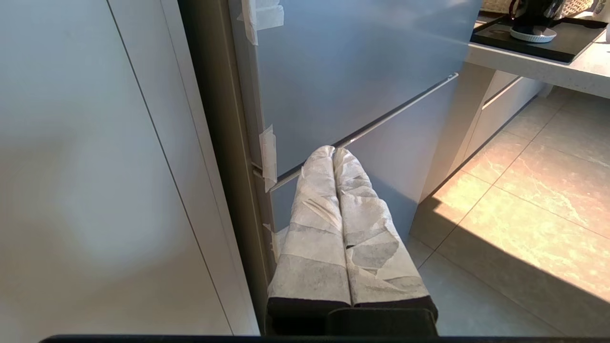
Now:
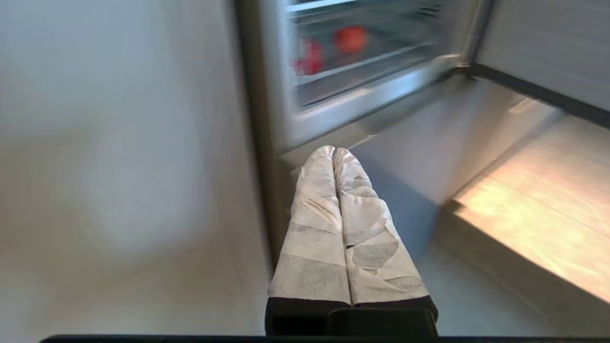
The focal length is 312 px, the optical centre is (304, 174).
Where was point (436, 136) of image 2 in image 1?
[414, 137]
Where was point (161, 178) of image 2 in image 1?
[123, 197]
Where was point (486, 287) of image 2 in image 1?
[466, 282]
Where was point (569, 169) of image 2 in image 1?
[538, 161]
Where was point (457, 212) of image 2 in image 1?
[436, 208]
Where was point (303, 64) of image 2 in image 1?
hidden
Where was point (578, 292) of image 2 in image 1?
[552, 280]
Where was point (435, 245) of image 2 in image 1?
[416, 242]
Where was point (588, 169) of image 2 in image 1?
[556, 161]
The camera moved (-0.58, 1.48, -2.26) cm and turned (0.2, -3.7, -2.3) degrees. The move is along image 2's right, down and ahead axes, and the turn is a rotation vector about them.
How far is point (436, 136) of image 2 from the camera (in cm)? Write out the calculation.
Match in image 1: (414, 137)
Lens distortion: small
With the camera's turn undone = (414, 137) rotated by (-0.2, 3.7, 2.3) degrees = (439, 142)
Shift in y = 142 - 136 = 6 px, too small to triangulate
Depth ≈ 73.9 cm
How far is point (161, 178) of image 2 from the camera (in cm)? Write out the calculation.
Match in image 1: (123, 197)
Lens distortion: small
With the camera's turn undone = (123, 197) rotated by (-0.2, 3.7, 2.3) degrees = (148, 191)
Shift in x = 148 - 161 = -13 px
Pixels from centre = 148 - 304 = -156 px
Depth = (focal length · move right - pixels from centre · move ahead) / shift = (312 · (-0.58) - (-156) · (-2.26)) / (-13) = (-180.96 - 352.56) / (-13) = -533.52 / (-13) = 41.0 cm
